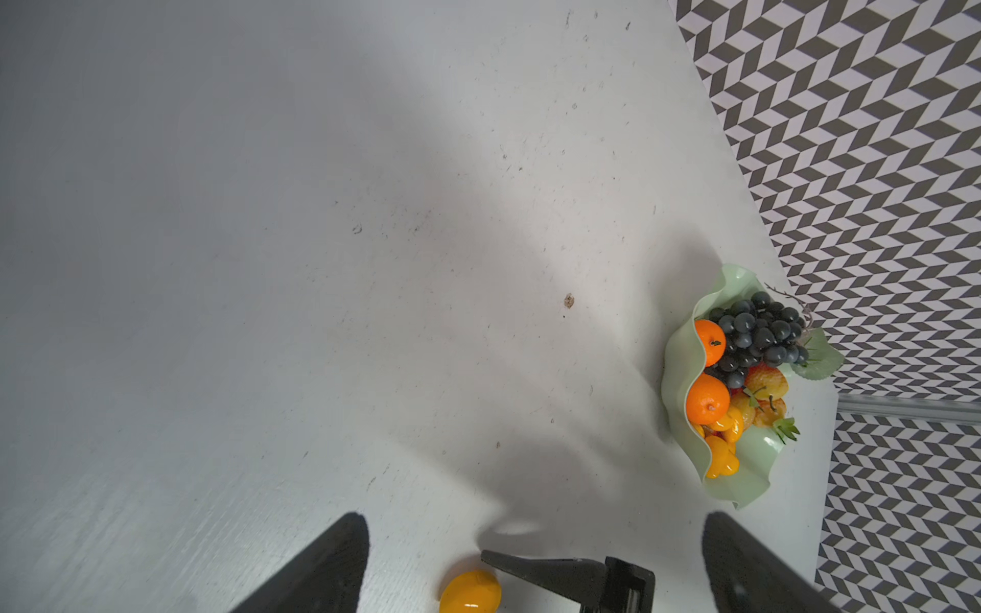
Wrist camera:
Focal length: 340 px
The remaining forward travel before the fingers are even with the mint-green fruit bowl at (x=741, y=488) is 18 centimeters.
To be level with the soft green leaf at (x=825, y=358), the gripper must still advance 25 centimeters.
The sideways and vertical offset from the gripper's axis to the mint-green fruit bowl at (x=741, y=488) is 23 centimeters to the right and 21 centimeters down.
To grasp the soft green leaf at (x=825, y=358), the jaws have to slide right.
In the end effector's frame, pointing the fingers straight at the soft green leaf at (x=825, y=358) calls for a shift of 33 centimeters to the right and 11 centimeters down.
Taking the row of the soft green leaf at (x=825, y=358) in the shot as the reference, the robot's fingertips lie below it.
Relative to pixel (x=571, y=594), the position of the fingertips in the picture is higher.
